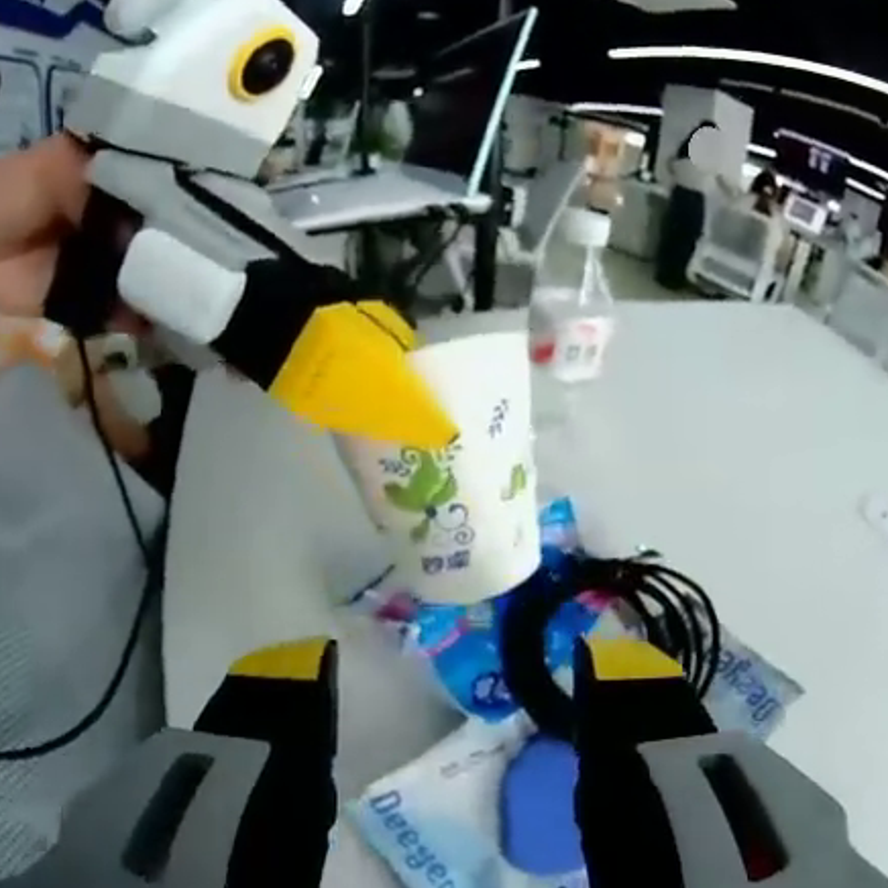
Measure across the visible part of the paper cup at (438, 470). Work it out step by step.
True span ≈ 5.6 cm
Opposite edges: (350, 476), (531, 465)
Apparent span = sqrt((531 - 350)^2 + (476 - 465)^2) = 181 px
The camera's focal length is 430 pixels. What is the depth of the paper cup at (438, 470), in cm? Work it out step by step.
Distance = focal length * true span / apparent span = 430 * 5.6 / 181 = 13.3 cm
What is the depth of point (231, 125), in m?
0.098
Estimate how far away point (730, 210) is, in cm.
178.7
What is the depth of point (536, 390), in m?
0.313
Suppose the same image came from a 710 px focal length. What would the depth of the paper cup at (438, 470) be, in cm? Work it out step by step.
Distance = focal length * true span / apparent span = 710 * 5.6 / 181 = 22.0 cm
